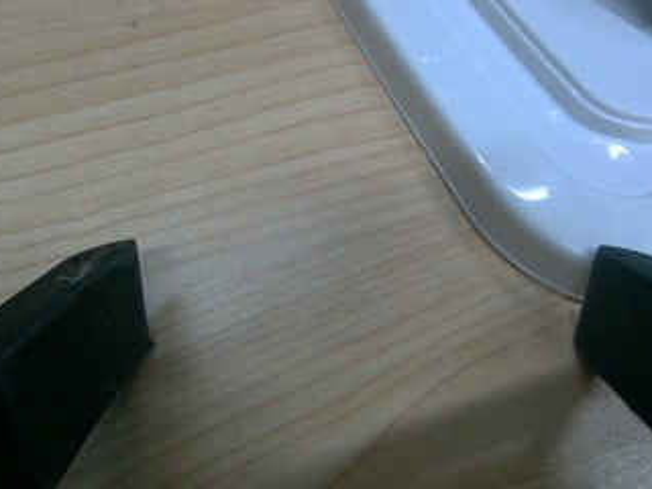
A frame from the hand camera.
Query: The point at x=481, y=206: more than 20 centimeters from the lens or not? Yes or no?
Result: No.
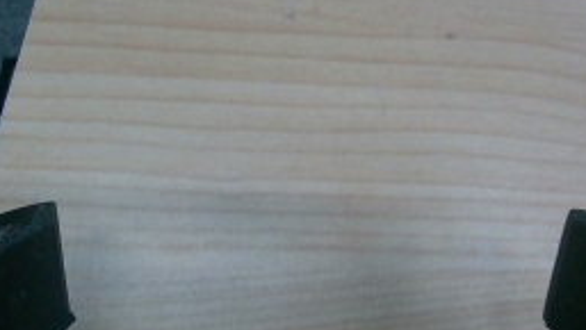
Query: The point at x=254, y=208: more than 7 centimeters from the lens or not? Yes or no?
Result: Yes.
